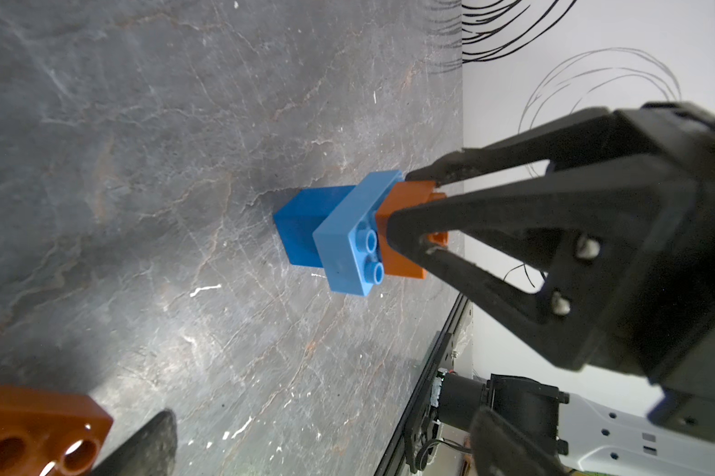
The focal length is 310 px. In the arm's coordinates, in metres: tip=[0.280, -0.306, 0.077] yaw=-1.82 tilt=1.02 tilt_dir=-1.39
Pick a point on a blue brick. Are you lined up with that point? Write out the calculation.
Blue brick: pixel (344, 238)
Going straight down, the gripper lands at: (192, 364)
Error right in the image ≈ 0.036 m
Error up in the image ≈ 0.052 m
Image right, in the arm's axes = (cos(yaw), sin(yaw)) = (cos(-1.82), sin(-1.82)) = (-0.247, -0.969)
Image up, in the arm's axes = (-sin(yaw), cos(yaw)) = (0.969, -0.247)
Move = error right * image right + error up * image up = 0.036 * (-0.247, -0.969) + 0.052 * (0.969, -0.247) = (0.041, -0.048) m
Target = tip + move = (0.280, -0.306) + (0.041, -0.048) = (0.321, -0.354) m
Distance to move = sqrt(0.041^2 + (-0.048)^2) = 0.063 m
Lined up (within 0.02 m)? 0.063 >= 0.02, so no
